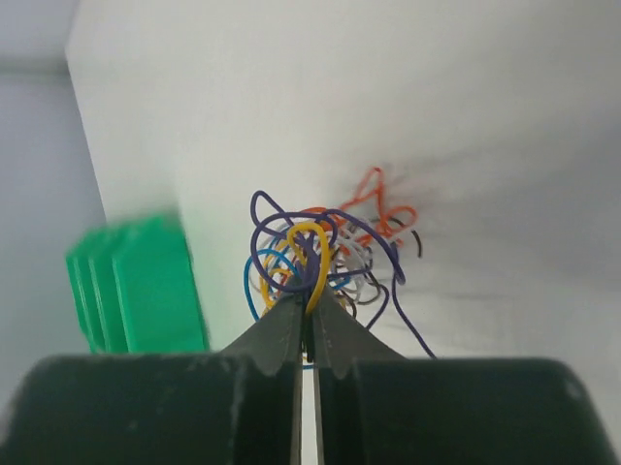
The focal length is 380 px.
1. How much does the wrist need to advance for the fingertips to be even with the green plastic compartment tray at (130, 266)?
approx. 13.1 centimeters
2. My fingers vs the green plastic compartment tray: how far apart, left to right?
left: 17.6 centimeters
